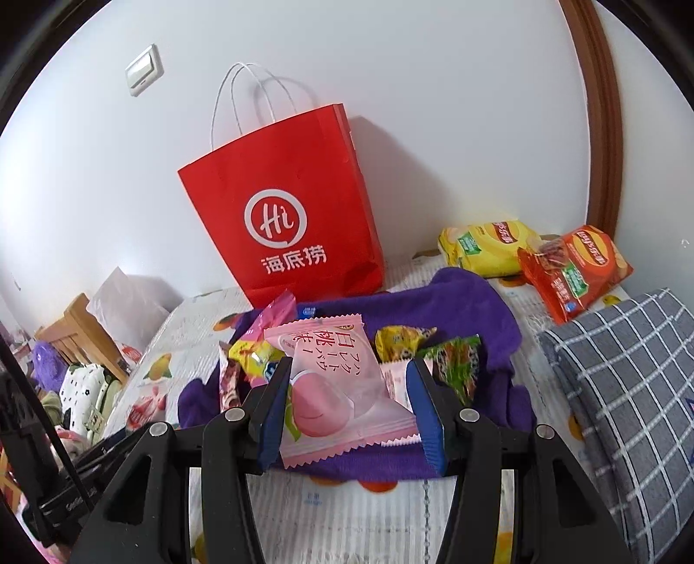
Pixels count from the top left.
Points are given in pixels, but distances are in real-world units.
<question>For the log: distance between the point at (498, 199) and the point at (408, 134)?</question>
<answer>approximately 195 millimetres</answer>
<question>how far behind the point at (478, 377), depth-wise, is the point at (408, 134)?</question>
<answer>approximately 130 millimetres</answer>
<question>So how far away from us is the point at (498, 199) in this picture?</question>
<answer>approximately 401 millimetres</answer>
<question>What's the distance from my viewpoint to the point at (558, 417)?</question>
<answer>approximately 174 millimetres</answer>
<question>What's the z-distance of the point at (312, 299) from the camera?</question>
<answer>approximately 410 millimetres</answer>
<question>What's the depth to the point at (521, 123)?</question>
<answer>approximately 309 millimetres</answer>
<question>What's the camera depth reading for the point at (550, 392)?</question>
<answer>approximately 197 millimetres</answer>
